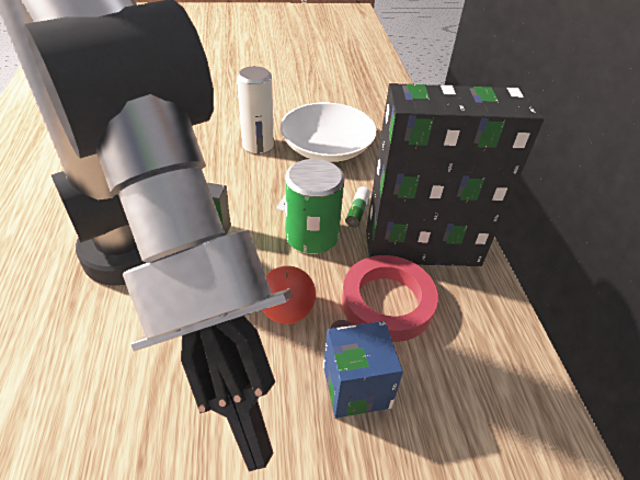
### between the battery at pixel (357, 207) and the can at pixel (313, 205) which is further from camera
the battery

### Along the viewing direction, how far away is point (350, 81)?
39.4 inches

### Which is at less depth: point (246, 261) or the box at pixel (361, 368)?
point (246, 261)

### Does point (272, 173) lie farther from the camera than point (500, 72)?
no

### Straight-line distance, the can at pixel (313, 205) to the box at pixel (361, 368)?
8.5 inches

